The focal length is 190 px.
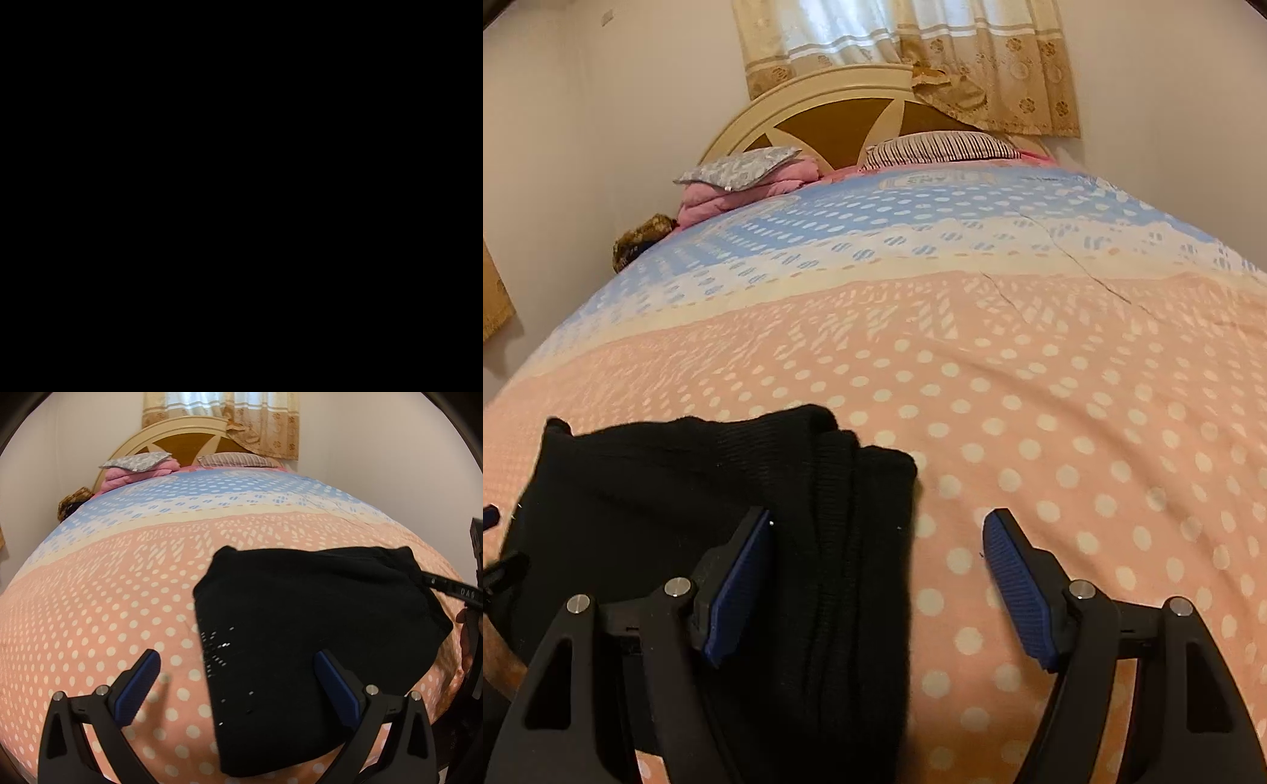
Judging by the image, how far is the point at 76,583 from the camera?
8.28 inches

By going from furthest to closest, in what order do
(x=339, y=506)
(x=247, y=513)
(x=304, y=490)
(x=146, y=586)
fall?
(x=304, y=490) > (x=339, y=506) > (x=247, y=513) > (x=146, y=586)

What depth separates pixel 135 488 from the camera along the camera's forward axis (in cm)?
74.9

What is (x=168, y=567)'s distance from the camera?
0.233 m

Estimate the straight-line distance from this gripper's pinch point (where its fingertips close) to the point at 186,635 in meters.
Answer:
0.052

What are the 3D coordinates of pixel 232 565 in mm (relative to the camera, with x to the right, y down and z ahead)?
(-3, -28, 157)

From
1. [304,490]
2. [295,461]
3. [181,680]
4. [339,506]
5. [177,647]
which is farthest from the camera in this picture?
[295,461]

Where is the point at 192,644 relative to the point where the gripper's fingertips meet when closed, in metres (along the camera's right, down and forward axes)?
(-0.037, 0.006, 0.022)

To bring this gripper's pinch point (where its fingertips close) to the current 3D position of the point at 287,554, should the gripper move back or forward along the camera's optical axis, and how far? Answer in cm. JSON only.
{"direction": "forward", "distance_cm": 2.8}

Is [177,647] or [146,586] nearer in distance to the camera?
[177,647]

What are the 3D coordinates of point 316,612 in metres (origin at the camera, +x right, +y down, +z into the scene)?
(0.061, 0.011, 0.131)

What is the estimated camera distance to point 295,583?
0.148 metres

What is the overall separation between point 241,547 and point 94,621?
0.214 m

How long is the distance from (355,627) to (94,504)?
3.609 feet

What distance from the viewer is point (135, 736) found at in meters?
0.091

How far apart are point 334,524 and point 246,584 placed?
297 mm

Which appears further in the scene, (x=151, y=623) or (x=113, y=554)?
(x=113, y=554)

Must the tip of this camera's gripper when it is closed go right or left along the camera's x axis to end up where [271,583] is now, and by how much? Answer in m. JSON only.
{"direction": "right", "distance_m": 0.029}

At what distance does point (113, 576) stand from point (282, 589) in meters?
0.223

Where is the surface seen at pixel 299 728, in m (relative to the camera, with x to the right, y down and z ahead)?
(0.037, 0.075, 0.083)

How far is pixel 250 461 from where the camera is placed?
46.63 inches

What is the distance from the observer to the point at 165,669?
134mm

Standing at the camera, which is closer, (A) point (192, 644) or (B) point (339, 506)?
(A) point (192, 644)

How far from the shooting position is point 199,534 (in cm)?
29.4

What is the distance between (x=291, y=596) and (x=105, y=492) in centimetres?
137.3

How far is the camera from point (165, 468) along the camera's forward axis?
100.7cm

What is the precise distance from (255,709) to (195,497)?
0.545m
